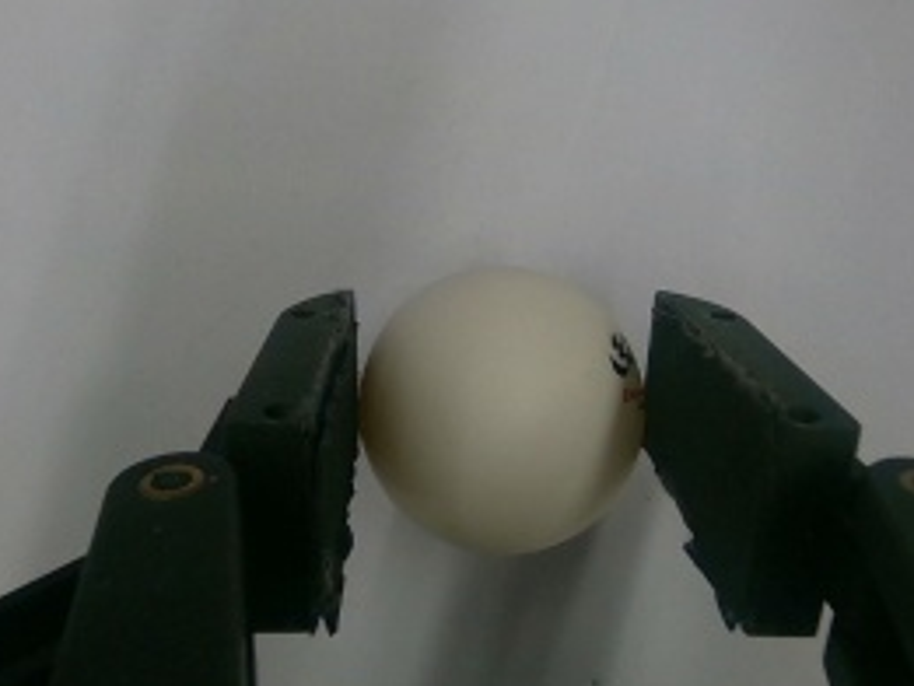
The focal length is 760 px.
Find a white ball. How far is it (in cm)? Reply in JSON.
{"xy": [502, 397], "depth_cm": 8.2}
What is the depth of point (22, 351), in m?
0.154
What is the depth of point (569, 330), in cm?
8.6
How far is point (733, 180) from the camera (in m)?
0.136
